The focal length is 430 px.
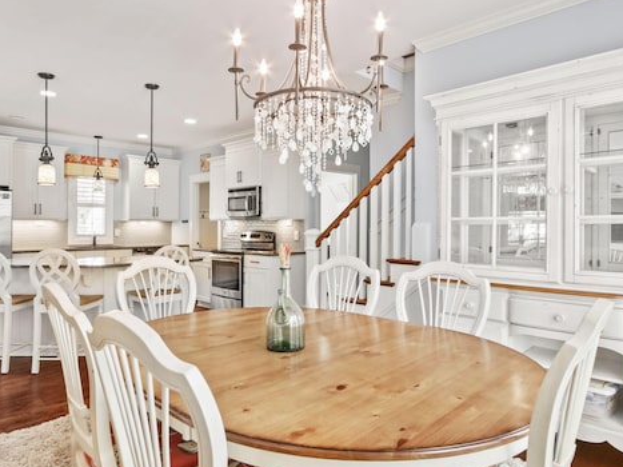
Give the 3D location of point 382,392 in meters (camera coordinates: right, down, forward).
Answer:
(0.19, 0.44, 1.19)

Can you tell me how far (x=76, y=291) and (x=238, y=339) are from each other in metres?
2.69

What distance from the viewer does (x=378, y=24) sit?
1.80 m

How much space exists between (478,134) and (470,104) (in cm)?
20

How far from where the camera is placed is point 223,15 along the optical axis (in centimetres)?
282

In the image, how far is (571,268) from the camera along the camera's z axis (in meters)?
2.53

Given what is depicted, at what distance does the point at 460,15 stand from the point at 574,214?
1453 mm

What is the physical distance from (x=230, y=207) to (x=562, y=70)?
446 cm

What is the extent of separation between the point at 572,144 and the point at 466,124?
65 cm

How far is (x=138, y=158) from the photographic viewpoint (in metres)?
6.93

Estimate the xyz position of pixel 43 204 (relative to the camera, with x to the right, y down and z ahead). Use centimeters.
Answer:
(-387, -41, 611)

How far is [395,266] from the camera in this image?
10.6 feet

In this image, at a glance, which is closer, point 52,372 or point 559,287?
point 559,287

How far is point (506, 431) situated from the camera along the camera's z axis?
0.99 m

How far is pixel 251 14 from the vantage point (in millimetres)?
2805

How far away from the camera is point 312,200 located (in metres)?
5.87

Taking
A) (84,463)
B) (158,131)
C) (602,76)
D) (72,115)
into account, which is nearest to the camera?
(84,463)

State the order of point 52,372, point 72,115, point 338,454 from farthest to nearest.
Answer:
point 72,115 > point 52,372 > point 338,454

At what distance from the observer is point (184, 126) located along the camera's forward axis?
19.4 feet

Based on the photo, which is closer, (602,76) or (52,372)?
(602,76)

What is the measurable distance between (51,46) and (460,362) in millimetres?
3579

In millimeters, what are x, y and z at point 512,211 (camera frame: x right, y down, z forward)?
(1251, -136, 2764)
